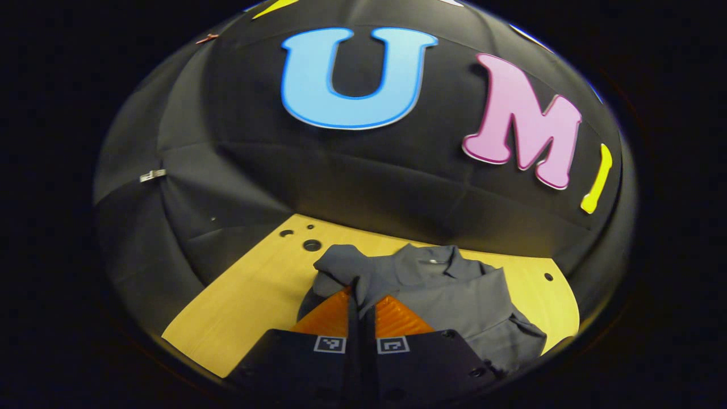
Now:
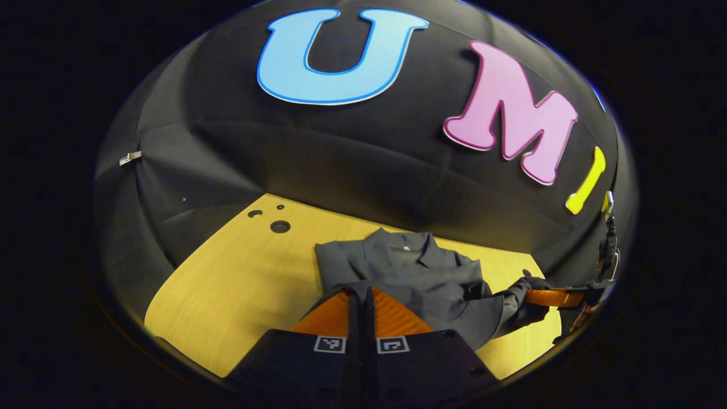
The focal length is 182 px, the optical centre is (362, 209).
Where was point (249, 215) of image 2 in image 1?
[280, 234]
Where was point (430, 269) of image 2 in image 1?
[456, 279]
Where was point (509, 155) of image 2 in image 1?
[524, 166]
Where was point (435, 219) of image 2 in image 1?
[459, 232]
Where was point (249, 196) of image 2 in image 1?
[279, 217]
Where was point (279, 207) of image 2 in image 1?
[309, 226]
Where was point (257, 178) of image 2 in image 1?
[285, 199]
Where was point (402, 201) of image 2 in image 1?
[428, 217]
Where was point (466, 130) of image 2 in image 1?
[484, 147]
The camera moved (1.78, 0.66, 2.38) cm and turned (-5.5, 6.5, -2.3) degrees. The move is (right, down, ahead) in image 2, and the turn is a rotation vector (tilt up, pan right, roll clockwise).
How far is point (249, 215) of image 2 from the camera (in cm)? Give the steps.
In image 1: (280, 234)
Lens distortion: too large to triangulate
Depth by eye: about 43.6 cm
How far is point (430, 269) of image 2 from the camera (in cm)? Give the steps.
In image 1: (456, 279)
Lens distortion: too large to triangulate
Depth by eye: about 38.9 cm
